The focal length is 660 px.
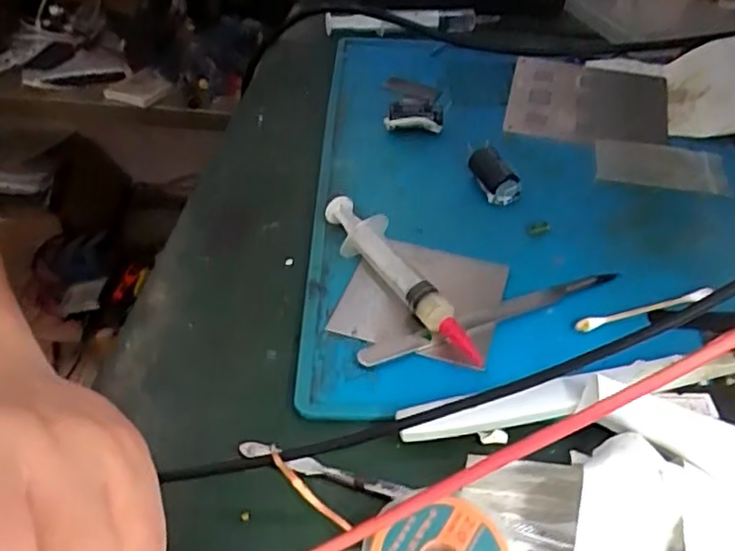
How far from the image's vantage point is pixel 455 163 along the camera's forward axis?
35.8 cm

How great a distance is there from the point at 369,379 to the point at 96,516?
0.377ft

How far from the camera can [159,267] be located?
300mm

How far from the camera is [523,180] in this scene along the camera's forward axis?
0.340 metres

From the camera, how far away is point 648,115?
15.74 inches

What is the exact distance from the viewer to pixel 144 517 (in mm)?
174

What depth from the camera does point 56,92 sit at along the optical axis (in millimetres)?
971

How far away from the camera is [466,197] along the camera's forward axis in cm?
34.4

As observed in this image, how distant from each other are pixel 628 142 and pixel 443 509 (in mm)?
266

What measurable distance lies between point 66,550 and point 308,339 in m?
0.135

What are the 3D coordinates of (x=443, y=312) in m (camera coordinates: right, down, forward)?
(0.031, 0.015, 0.265)

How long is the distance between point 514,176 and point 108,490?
238mm

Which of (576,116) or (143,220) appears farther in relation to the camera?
(143,220)

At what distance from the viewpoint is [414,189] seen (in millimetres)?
345

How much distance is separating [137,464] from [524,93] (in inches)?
12.78

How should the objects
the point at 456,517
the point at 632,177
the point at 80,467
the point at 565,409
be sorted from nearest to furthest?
1. the point at 80,467
2. the point at 456,517
3. the point at 565,409
4. the point at 632,177

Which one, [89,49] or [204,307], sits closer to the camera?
[204,307]

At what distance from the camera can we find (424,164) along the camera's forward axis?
0.363 meters

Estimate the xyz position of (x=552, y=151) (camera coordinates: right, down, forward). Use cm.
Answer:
(10.7, -7.2, 37.5)

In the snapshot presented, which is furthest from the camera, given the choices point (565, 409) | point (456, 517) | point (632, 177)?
point (632, 177)

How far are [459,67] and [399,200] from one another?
0.172m

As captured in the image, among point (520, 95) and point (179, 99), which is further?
point (179, 99)

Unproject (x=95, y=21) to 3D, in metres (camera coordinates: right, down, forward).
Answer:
(-0.481, -0.451, 1.189)
